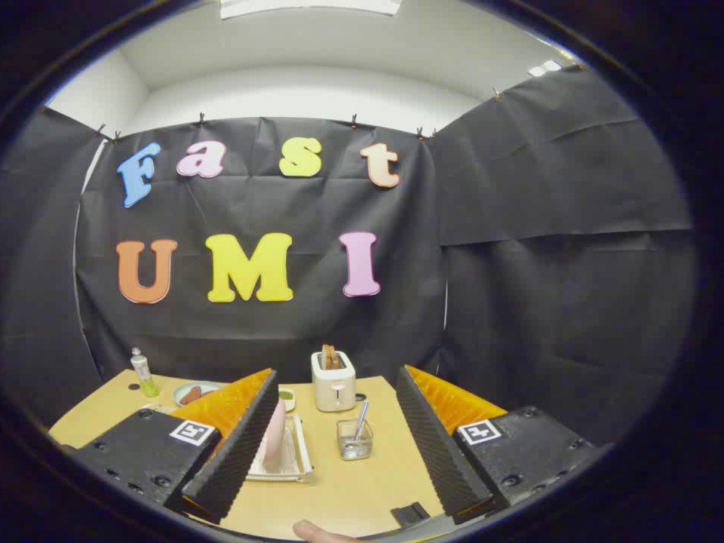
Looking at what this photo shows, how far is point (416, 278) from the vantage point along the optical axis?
111.0 cm

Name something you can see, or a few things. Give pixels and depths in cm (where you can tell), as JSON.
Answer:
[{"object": "wooden table", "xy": [342, 494]}, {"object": "green-capped bottle", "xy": [144, 374]}, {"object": "cream toaster", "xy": [334, 380], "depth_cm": 61.4}, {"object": "small dish", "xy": [286, 397]}, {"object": "small clear basket", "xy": [354, 439]}, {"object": "pale pink plate", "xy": [275, 440]}]

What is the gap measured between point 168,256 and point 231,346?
0.491 meters

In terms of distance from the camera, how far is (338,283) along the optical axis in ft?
3.222

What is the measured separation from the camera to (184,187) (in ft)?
2.540

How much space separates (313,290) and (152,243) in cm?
73.2

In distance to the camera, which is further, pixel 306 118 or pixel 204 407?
pixel 306 118

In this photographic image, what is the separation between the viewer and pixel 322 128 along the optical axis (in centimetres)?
102.8

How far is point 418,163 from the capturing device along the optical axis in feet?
3.896

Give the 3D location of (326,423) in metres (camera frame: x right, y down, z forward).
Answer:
(-0.090, 0.490, 0.550)

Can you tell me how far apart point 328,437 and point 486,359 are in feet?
2.258

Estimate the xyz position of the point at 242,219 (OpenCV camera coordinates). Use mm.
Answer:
(-473, -245, 869)

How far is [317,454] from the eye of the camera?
0.401 meters

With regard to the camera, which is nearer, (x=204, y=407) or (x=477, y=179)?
(x=204, y=407)

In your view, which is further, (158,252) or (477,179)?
(477,179)

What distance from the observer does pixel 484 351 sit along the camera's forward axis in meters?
0.848

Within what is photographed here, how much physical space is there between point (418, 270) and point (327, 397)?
2.460 ft

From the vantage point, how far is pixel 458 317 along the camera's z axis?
1.034 meters
